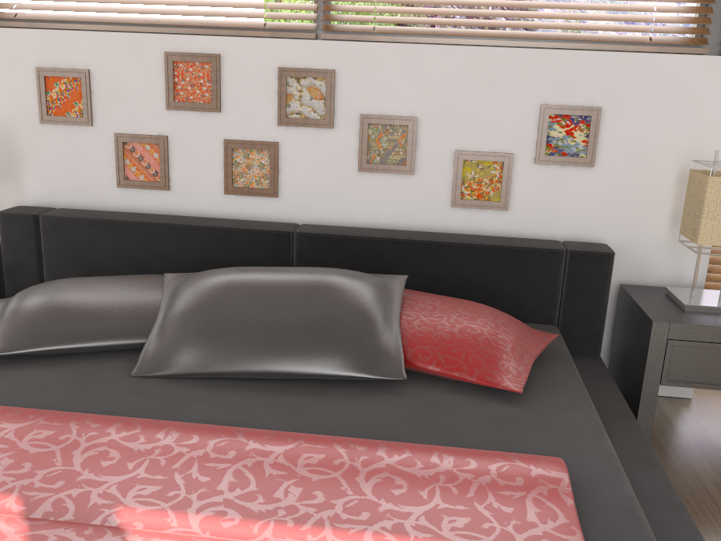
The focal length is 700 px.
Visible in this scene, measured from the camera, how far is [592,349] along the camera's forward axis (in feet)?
7.81

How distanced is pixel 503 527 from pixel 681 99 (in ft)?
5.59

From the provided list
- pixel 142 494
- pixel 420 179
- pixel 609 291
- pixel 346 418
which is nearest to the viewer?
pixel 142 494

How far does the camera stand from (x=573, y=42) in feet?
8.51

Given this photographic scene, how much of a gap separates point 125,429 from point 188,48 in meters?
1.49

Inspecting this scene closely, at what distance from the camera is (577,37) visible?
101 inches

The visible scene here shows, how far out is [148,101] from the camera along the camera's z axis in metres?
2.52

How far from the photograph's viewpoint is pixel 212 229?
2424 mm

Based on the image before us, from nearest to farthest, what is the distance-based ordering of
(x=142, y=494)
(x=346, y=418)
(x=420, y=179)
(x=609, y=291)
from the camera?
(x=142, y=494) < (x=346, y=418) < (x=609, y=291) < (x=420, y=179)

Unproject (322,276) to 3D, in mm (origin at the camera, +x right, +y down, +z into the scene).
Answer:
(-107, 17, 1953)

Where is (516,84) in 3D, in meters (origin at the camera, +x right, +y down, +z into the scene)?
(0.53, -0.63, 2.36)

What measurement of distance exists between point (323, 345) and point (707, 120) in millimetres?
1522

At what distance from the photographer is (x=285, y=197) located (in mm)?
2557

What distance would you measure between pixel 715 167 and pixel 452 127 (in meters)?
0.84

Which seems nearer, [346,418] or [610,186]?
[346,418]

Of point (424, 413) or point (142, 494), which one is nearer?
point (142, 494)

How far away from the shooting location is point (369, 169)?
8.16 feet

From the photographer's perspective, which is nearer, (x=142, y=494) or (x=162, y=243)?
(x=142, y=494)

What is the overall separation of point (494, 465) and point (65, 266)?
5.90 feet

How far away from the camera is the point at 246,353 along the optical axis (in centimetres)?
181

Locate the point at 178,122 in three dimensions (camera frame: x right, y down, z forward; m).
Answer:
(-0.66, -0.53, 2.53)

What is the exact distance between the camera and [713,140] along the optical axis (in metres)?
2.34

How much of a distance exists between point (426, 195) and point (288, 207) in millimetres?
506
